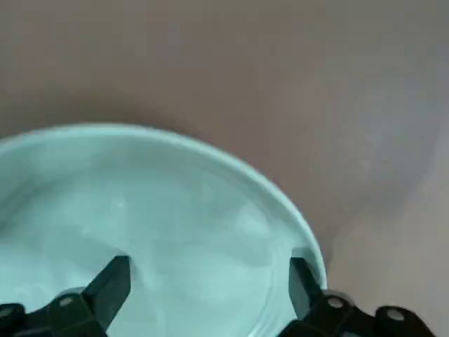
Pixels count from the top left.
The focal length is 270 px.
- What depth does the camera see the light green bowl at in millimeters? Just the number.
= 143
